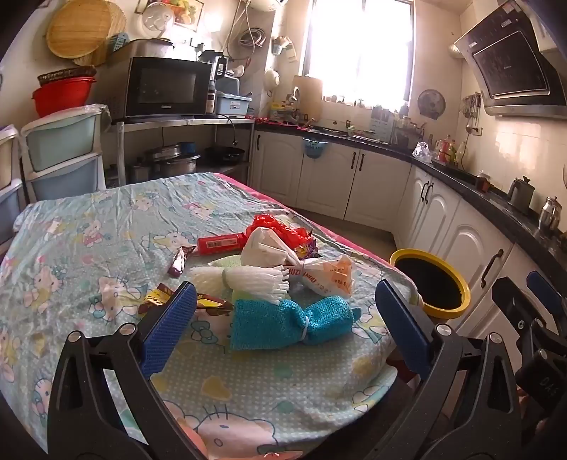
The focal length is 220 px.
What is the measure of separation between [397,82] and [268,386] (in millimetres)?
2445

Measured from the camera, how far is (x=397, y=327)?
0.264 ft

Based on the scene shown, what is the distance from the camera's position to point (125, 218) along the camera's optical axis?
1.388ft

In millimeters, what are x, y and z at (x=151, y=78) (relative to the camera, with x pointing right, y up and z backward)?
(-528, 585, -600)

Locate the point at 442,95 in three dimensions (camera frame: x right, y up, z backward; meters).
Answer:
(1.552, 1.261, -1.415)

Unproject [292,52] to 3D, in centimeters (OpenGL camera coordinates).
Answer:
(9.4, 175.4, -171.5)

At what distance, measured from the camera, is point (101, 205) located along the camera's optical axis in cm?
45.2

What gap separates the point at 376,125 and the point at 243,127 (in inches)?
48.34

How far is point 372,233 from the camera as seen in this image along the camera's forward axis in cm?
172.6

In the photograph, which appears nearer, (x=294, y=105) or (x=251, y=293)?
(x=251, y=293)

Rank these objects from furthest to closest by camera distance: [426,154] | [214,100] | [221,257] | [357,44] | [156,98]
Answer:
[357,44] > [426,154] > [214,100] > [156,98] > [221,257]

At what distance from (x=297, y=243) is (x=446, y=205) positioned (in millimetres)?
840

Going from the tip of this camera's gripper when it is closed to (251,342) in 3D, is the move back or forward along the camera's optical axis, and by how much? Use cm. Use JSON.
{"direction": "forward", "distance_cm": 7.5}

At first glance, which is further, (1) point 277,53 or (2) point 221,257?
(1) point 277,53

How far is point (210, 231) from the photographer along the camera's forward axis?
444 mm

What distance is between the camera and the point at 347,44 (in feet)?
5.27

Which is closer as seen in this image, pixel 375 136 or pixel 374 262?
pixel 374 262

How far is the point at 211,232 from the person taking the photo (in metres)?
0.44

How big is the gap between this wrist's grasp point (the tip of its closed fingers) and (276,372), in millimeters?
145

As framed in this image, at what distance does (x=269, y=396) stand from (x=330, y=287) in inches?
6.84

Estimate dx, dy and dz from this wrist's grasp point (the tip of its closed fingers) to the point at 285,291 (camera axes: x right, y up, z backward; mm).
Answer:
(2, -40, -107)

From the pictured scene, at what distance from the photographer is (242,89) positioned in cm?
174.8

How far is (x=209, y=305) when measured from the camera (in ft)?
0.67

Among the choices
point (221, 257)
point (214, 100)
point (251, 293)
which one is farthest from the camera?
point (214, 100)

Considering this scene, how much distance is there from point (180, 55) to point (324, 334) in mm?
1676

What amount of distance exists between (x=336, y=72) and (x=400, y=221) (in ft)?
5.25

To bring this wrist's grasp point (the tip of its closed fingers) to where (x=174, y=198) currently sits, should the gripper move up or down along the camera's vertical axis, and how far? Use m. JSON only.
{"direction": "up", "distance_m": 0.109}
